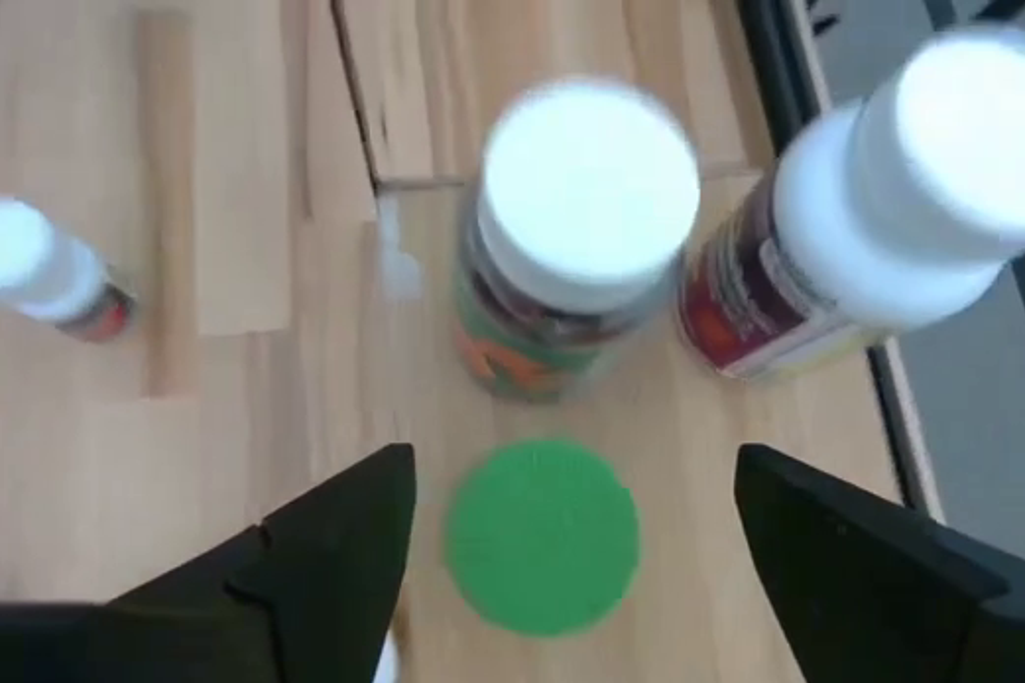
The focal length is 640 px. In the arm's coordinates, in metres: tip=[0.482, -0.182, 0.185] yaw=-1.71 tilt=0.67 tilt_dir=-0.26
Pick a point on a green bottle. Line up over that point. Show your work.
Green bottle: pixel (543, 536)
Spot straight below the gripper: (556, 488)
Gap right in the image ~ -0.003 m
Gap up in the image ~ -0.010 m
Image right, in the arm's axes = (cos(yaw), sin(yaw)) = (cos(-1.71), sin(-1.71)) = (-0.139, -0.990)
Image up, in the arm's axes = (-sin(yaw), cos(yaw)) = (0.990, -0.139)
Move = gap right * image right + gap up * image up = -0.003 * (-0.139, -0.990) + (-0.010) * (0.990, -0.139) = (-0.009, 0.004) m
New position = tip + move = (0.482, -0.182) + (-0.009, 0.004) = (0.473, -0.178) m
Length of the move = sqrt((-0.009)**2 + 0.004**2) = 0.010 m
Lined up before moving (within 0.02 m)? 0.010 < 0.02, so yes
